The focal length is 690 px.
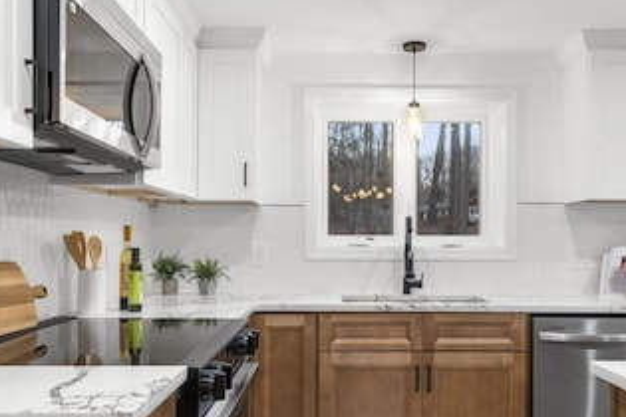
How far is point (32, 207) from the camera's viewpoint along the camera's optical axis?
2351 millimetres

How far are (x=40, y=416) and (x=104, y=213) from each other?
202cm

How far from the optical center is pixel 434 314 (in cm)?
308

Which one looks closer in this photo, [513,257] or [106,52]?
[106,52]

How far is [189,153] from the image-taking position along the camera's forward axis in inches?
128

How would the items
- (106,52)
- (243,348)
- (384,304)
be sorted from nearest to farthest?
1. (106,52)
2. (243,348)
3. (384,304)

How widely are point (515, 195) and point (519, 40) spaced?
828 millimetres

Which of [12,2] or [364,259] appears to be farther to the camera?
[364,259]

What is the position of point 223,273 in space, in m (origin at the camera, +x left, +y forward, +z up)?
(0.48, 3.77, -0.35)

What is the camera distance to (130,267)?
112 inches

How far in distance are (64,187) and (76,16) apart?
111 centimetres

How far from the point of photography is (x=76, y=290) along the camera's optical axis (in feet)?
8.91

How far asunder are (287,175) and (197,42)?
851mm

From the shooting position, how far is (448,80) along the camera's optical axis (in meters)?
3.85

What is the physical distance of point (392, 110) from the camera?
387 centimetres

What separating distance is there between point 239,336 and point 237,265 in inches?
60.2

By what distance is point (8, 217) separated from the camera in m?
2.18

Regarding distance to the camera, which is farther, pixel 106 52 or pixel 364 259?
pixel 364 259

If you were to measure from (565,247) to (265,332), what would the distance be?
1.79 m

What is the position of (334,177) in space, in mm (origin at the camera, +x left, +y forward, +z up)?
(-126, 3902, 170)

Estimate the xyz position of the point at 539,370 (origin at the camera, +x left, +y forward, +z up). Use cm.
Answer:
(-101, 300, -72)

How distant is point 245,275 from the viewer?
379 centimetres

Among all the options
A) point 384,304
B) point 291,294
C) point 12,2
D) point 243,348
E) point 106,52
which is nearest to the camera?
point 12,2
